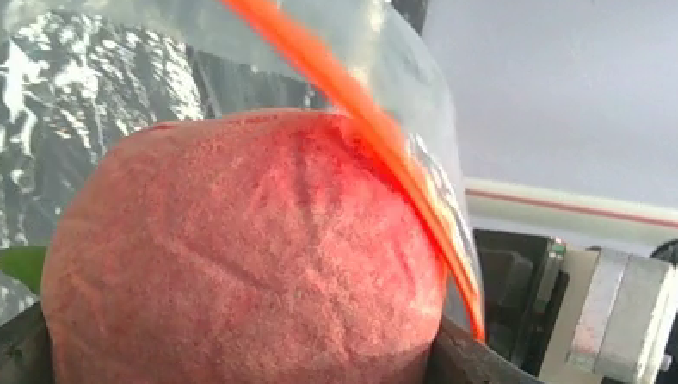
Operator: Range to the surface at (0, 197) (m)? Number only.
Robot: 0.291
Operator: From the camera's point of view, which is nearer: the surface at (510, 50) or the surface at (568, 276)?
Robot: surface at (568, 276)
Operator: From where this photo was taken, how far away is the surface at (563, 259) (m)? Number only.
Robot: 0.310
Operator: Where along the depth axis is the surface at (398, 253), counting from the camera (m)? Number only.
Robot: 0.118
